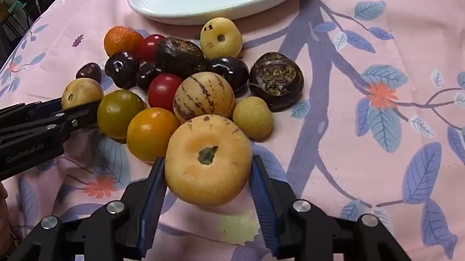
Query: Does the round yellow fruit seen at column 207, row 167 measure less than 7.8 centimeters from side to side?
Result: Yes
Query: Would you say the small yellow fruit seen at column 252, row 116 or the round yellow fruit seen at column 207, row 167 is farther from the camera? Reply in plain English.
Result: Probably the small yellow fruit.
